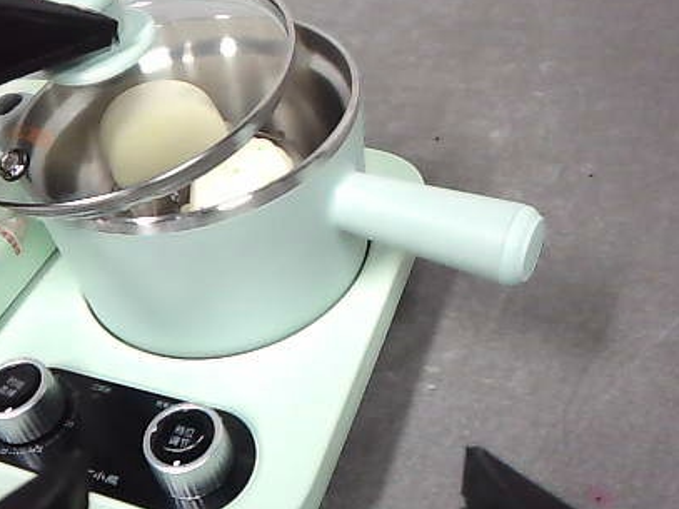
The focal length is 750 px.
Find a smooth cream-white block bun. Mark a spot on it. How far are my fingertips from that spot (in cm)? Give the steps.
Where the fingertips would meet: at (277, 475), depth ~ 12.3 cm
Smooth cream-white block bun: at (160, 122), depth ~ 36.2 cm
Ahead = object depth - fingertip depth = 36.2 - 12.3 = 23.9 cm
Right of the fingertips ~ -5.4 cm
Down from the fingertips ~ -11.2 cm
Straight-line distance = sqrt(ahead**2 + right**2 + down**2) = sqrt(23.9**2 + (-5.4)**2 + (-11.2)**2) = 26.9 cm
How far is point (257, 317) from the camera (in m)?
0.330
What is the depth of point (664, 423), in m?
0.343
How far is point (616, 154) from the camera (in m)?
0.470
